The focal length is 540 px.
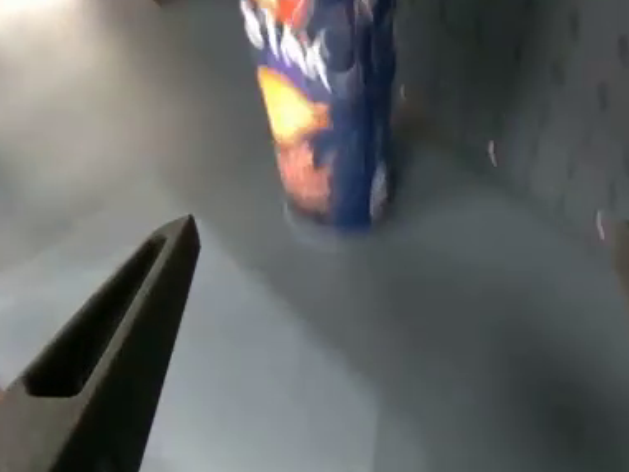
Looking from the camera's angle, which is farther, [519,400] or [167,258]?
[519,400]

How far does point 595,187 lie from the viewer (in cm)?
27.7

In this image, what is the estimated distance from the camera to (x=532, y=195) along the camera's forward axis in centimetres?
31.8

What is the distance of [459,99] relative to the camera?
1.042ft

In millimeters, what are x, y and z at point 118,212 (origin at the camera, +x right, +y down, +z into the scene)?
(-123, -15, 357)

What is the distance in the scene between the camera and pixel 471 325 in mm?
287

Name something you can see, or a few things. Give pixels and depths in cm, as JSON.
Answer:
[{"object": "standing can", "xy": [324, 88], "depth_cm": 23.2}]

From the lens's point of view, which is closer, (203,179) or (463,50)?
(463,50)

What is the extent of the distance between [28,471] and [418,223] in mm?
278

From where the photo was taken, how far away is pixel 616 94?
9.21 inches

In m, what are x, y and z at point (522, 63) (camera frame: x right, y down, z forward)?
(0.105, -0.087, 0.265)

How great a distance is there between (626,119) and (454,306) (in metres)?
0.128

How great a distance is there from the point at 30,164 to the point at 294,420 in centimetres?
25.8

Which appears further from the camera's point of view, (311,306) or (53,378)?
(311,306)

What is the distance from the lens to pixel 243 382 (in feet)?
0.939

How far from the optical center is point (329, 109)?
0.789ft

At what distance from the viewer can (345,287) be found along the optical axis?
0.310m

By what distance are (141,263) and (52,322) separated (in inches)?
9.52
